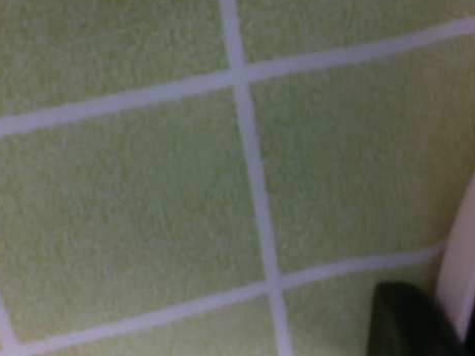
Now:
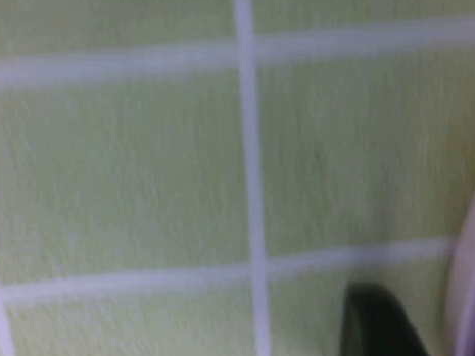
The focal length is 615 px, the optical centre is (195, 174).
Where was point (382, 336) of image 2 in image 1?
on the gripper
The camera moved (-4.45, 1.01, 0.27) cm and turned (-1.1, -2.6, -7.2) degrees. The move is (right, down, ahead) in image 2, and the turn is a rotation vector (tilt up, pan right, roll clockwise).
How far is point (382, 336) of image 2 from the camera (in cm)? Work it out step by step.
In image 1: it moves with the camera, so can't triangulate
Depth by eye ≈ 9.0 cm
